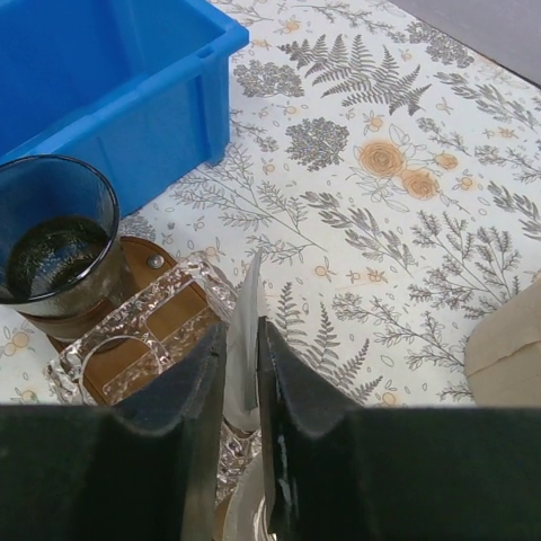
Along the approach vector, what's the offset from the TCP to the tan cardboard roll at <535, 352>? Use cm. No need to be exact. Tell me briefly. Approximately 4cm.
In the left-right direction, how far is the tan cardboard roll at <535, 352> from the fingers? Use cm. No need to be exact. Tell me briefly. Around 16cm right.
